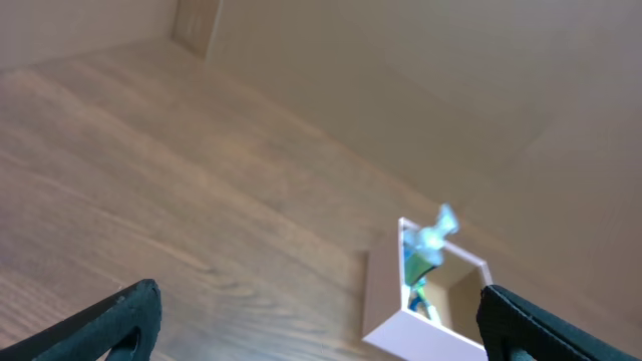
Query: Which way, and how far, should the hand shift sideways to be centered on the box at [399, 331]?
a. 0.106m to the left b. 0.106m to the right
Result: b. 0.106m to the right
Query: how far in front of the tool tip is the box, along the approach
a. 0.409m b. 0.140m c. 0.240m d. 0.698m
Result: c. 0.240m
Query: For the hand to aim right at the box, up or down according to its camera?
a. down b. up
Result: a. down
